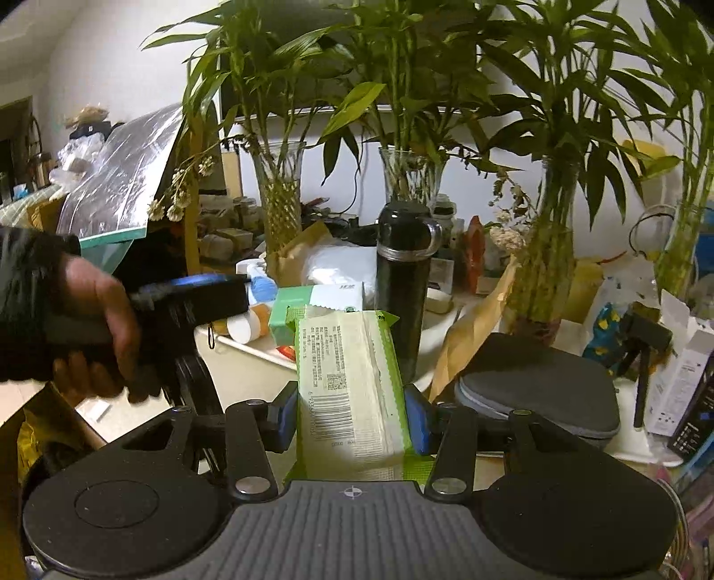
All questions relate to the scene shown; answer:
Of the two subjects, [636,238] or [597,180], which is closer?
[597,180]

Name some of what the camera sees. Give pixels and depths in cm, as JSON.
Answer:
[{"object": "grey zip case", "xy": [540, 384], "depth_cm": 33.7}, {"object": "black flask", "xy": [402, 277], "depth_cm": 37.2}]

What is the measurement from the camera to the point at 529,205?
0.332 meters

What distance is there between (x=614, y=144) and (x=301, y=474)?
51.4 cm

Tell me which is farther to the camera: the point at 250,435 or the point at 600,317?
the point at 600,317

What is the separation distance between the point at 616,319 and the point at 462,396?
27.8 centimetres

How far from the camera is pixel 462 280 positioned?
79.6cm

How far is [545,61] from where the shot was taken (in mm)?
315

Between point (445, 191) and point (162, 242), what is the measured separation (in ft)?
2.605

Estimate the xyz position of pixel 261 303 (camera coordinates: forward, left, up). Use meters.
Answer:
(0.541, 0.152, 0.010)

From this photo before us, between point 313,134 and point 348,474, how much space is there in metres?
1.171

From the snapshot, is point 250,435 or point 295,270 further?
point 295,270

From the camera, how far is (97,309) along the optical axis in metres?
0.191

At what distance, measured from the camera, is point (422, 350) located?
0.516 metres

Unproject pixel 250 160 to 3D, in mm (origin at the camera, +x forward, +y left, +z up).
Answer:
(1240, 424, 615)

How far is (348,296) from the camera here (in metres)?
0.479

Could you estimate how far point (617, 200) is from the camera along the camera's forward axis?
35.0 cm

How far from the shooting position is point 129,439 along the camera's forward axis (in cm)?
6.5
